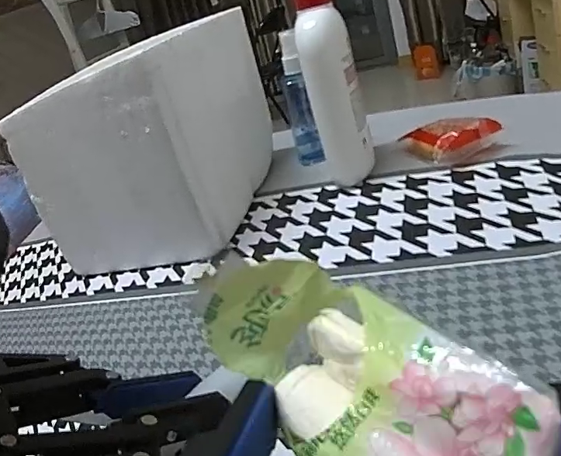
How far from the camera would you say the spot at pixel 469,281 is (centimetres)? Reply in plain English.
It's roughly 24.6 centimeters from the lens.

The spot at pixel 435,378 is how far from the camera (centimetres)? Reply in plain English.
I'd estimate 9.3 centimeters.

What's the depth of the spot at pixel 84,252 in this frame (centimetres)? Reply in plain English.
I'd say 39.7 centimeters.

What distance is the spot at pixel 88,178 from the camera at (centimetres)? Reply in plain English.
Its depth is about 34.7 centimeters.

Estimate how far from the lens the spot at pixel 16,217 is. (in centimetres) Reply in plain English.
Looks like 133.7 centimeters.

